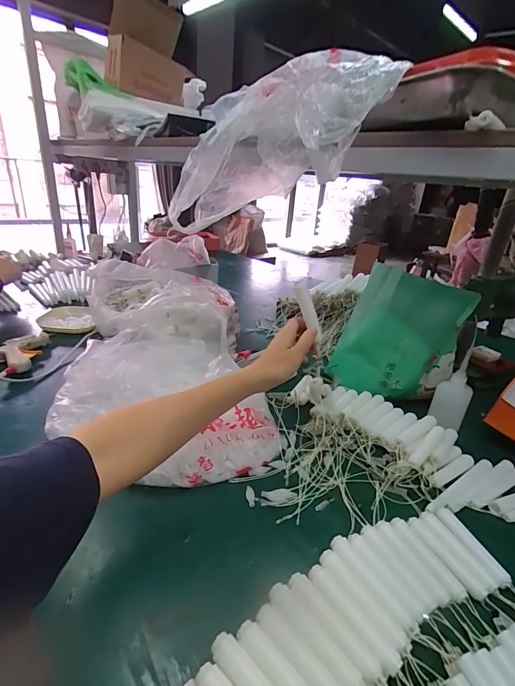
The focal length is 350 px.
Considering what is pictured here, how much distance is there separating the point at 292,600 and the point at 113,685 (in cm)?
14.9

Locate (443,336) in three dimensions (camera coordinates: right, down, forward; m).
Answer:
(0.291, -0.011, 0.544)

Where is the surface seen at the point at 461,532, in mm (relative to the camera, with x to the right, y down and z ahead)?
(233, 217, 399)

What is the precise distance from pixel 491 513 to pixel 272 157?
0.547 m

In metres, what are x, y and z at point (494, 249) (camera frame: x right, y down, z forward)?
(0.421, -0.166, 0.621)

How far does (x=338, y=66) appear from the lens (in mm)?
407

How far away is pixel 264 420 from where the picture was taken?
53.4 cm

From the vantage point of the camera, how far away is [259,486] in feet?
1.475

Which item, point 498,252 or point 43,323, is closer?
point 498,252

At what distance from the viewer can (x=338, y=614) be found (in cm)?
29.8

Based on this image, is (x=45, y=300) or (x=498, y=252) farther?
(x=45, y=300)

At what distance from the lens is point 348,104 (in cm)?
38.0

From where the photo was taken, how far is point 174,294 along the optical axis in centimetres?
53.2

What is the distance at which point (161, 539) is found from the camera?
0.382 m

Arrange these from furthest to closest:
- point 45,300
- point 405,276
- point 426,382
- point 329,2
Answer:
1. point 45,300
2. point 329,2
3. point 426,382
4. point 405,276

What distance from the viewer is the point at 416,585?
33.7 cm

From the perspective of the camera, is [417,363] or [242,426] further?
[417,363]

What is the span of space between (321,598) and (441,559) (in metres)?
0.148

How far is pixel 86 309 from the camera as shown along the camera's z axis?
0.954 metres

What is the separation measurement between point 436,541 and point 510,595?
0.072 m

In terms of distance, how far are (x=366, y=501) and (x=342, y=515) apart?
41 mm

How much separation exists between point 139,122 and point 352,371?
2.632 ft

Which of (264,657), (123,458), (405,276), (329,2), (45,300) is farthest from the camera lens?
(45,300)
